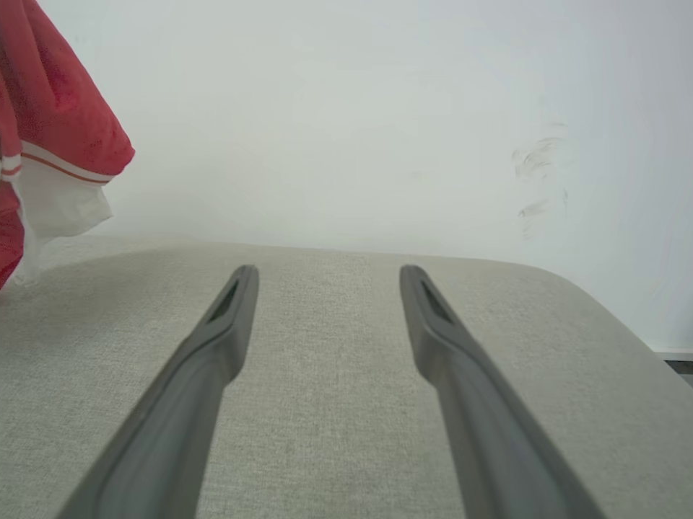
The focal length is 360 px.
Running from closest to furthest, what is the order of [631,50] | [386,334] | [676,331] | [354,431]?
[354,431]
[386,334]
[631,50]
[676,331]

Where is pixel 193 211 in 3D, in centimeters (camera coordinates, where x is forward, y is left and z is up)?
(61.3, 27.3, 8.6)

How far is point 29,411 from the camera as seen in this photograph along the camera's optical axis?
0.206m

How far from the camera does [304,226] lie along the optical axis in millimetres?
632

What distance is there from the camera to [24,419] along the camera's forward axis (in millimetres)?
201

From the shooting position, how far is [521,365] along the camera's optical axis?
304mm

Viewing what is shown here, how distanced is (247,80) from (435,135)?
30.9 cm

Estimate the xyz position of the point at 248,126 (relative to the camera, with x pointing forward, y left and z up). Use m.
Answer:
(0.554, 0.157, 0.215)

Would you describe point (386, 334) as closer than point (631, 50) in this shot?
Yes

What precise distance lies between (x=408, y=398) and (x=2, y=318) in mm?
342

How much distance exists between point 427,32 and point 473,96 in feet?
0.386

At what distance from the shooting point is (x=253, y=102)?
1.769 feet

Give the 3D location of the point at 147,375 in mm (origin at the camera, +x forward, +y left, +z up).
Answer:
(241, 141, -83)

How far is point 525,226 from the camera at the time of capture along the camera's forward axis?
0.651 metres

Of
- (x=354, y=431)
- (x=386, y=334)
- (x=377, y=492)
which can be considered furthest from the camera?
(x=386, y=334)

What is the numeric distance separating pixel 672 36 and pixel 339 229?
23.18 inches

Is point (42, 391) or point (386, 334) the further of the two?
point (386, 334)

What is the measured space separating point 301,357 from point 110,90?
1.772 feet

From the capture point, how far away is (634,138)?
0.590 metres

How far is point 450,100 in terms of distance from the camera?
552mm

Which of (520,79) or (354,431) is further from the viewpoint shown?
(520,79)

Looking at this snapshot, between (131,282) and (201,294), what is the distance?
0.256 ft

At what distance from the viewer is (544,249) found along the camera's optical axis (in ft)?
2.207
